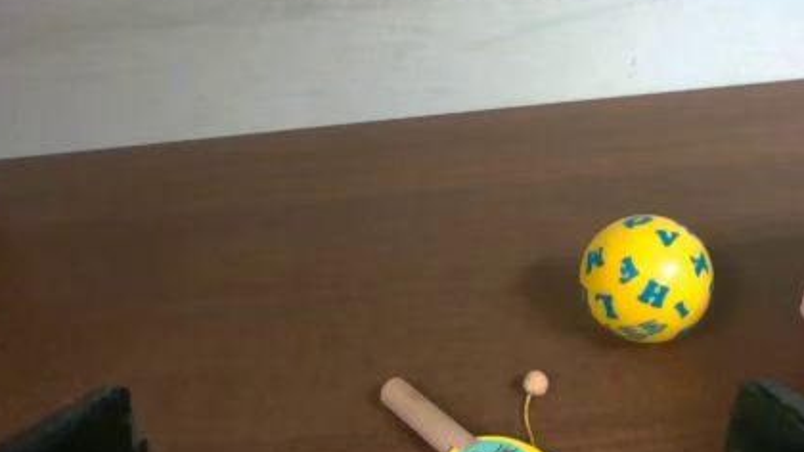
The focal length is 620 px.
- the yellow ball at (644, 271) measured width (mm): 67
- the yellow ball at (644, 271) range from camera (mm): 314
